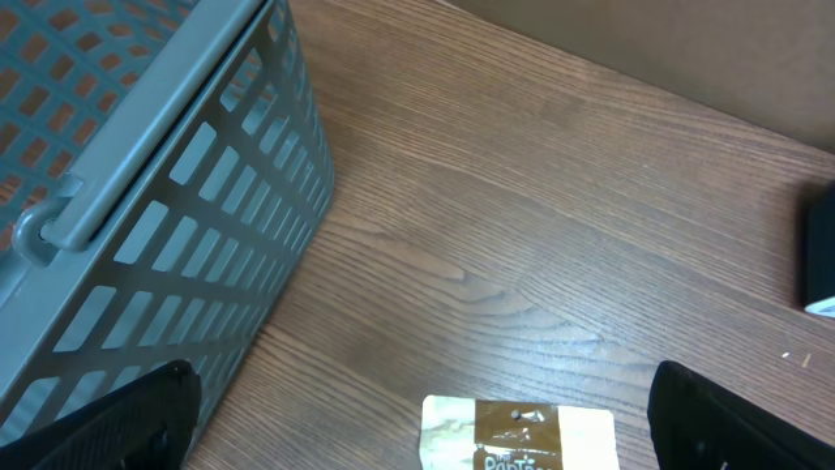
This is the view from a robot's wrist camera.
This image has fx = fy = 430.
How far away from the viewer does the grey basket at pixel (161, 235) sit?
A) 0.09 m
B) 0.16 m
B
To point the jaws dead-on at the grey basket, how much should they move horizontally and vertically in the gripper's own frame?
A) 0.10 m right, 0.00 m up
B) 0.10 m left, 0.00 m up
B
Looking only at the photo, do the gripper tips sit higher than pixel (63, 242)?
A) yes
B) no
B
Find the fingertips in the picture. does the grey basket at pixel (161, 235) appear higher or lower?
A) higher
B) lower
A
